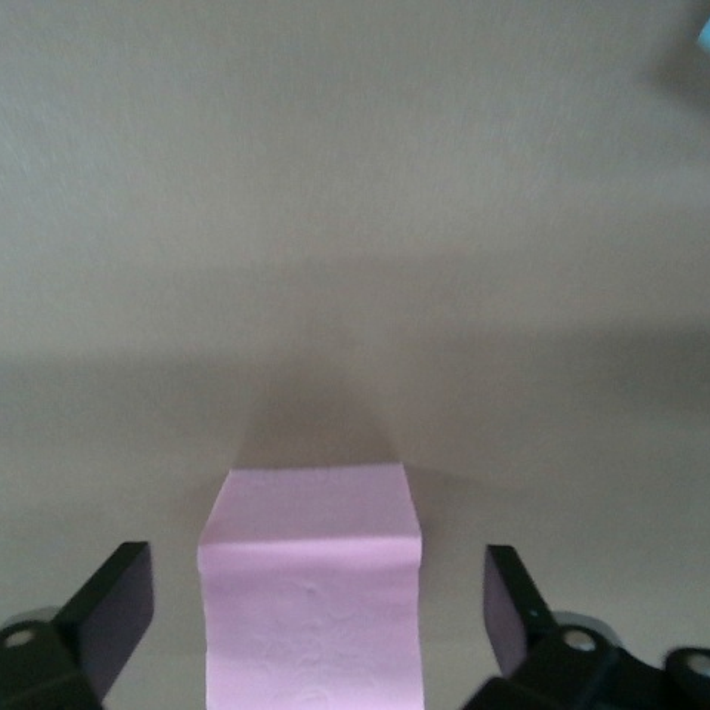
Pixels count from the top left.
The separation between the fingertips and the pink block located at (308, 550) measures 0.02 meters.
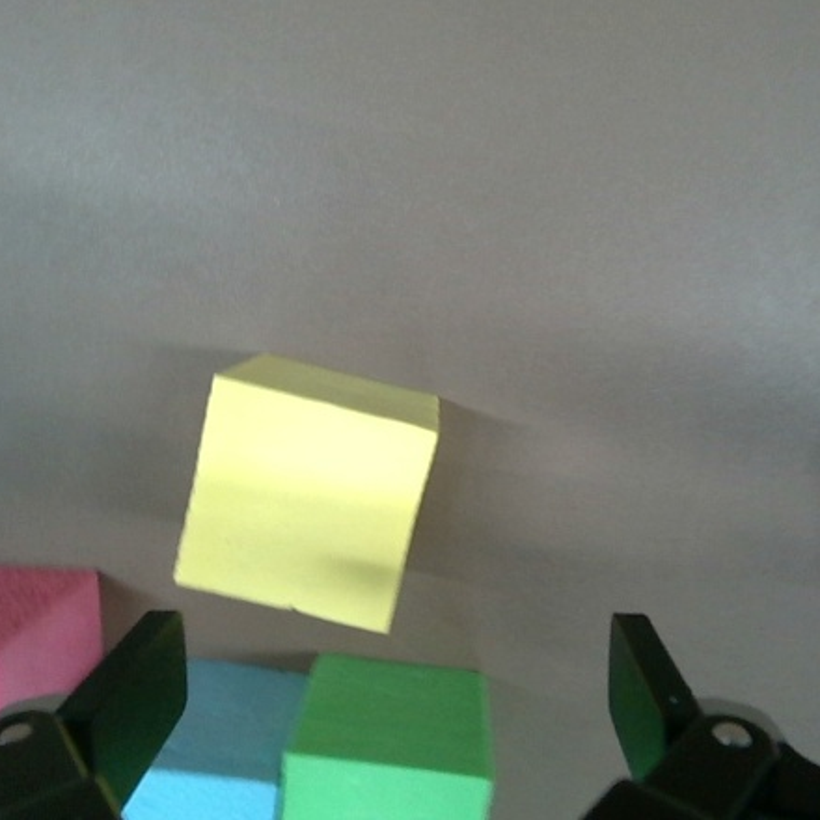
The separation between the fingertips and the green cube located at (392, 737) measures 0.08 meters.
